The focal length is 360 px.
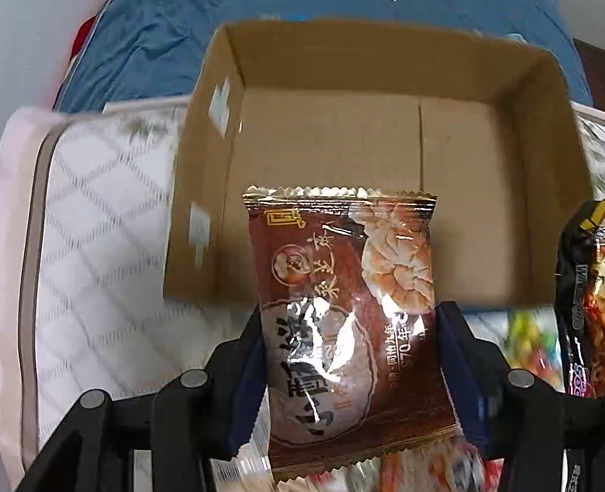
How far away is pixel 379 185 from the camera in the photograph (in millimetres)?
349

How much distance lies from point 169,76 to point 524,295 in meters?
0.842

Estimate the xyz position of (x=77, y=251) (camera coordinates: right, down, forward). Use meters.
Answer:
(-0.243, 0.012, 0.337)

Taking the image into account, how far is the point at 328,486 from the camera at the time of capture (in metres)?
0.283

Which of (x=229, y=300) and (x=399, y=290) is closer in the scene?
(x=399, y=290)

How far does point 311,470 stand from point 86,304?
32.1 centimetres

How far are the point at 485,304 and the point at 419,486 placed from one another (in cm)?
19.2

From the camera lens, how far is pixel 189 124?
27.1 centimetres

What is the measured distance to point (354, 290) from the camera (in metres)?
0.103

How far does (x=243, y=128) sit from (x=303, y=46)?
10.8 centimetres

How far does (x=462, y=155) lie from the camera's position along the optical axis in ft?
1.149

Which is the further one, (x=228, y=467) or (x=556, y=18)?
(x=556, y=18)

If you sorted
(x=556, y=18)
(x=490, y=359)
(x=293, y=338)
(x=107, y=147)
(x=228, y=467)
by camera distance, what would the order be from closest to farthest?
1. (x=490, y=359)
2. (x=293, y=338)
3. (x=228, y=467)
4. (x=107, y=147)
5. (x=556, y=18)

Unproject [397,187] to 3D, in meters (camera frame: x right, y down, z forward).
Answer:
(0.094, -0.058, 0.347)

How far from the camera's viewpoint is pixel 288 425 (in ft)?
0.316

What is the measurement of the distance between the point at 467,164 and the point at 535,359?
0.218m

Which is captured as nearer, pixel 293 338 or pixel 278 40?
pixel 293 338

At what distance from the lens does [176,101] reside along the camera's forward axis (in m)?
0.424

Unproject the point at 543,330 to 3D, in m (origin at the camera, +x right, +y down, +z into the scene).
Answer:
(0.240, 0.094, 0.305)

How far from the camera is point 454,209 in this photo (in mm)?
341

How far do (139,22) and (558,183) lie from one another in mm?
1011

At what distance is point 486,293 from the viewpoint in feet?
1.065

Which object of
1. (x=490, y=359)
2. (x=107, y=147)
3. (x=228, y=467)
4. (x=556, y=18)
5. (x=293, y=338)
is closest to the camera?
(x=490, y=359)
